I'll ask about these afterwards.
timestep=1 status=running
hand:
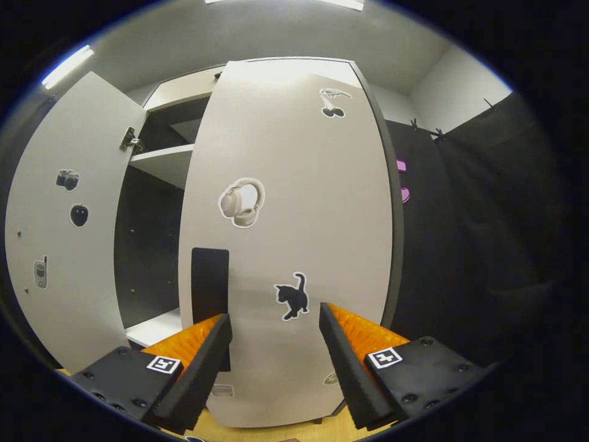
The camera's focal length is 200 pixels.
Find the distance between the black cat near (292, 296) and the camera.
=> around 211mm
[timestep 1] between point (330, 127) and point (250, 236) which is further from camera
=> point (330, 127)
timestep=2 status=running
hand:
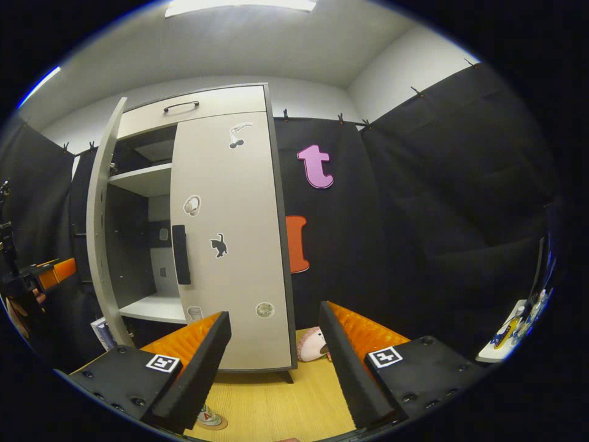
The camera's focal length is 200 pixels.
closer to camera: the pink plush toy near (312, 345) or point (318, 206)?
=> the pink plush toy near (312, 345)
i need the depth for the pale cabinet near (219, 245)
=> around 431mm
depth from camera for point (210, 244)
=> around 427mm
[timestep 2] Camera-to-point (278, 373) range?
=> around 549mm
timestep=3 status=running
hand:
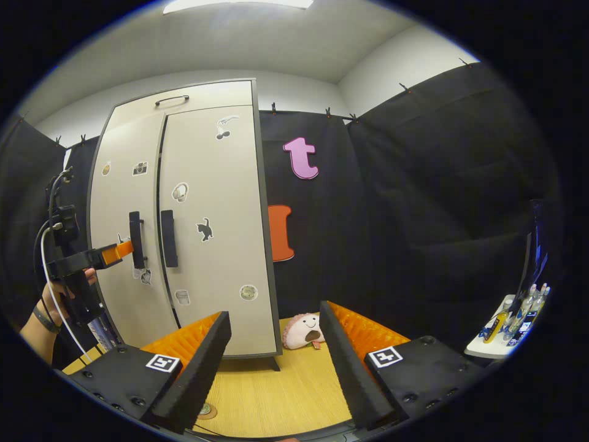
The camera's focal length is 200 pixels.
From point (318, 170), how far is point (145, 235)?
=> around 1022mm
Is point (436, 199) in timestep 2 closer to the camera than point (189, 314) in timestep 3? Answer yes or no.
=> no
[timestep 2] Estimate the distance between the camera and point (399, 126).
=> around 916mm
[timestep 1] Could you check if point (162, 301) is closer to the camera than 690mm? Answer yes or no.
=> yes
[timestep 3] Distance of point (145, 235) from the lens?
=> around 405mm
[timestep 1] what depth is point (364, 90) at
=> around 291mm
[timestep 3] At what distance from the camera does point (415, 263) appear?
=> around 906mm
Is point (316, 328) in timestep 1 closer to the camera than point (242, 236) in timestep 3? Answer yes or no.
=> yes
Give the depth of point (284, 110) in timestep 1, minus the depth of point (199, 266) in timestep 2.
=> -166mm
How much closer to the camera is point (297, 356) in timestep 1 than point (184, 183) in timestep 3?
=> 244mm
